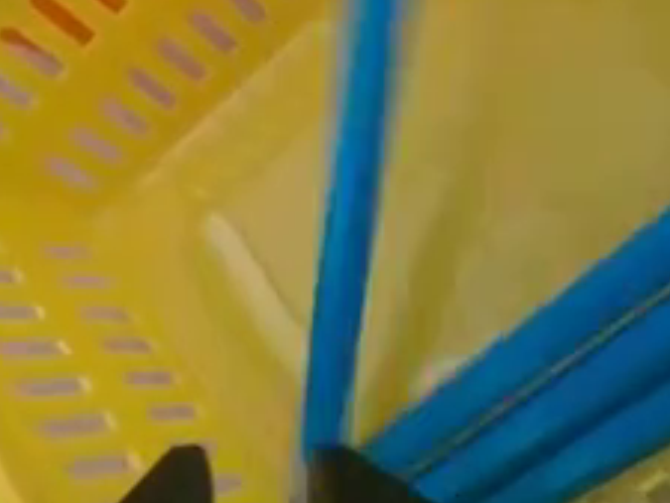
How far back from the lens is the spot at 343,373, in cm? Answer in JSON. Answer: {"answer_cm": 15.3}
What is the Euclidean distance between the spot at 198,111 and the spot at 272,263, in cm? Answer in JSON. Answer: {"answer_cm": 3.6}
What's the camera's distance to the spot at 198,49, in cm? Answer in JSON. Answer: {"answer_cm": 18.4}
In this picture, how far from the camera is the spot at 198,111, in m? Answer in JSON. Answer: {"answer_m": 0.193}
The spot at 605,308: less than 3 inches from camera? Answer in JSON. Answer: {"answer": false}
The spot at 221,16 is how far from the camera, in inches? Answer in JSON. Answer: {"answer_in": 7.2}
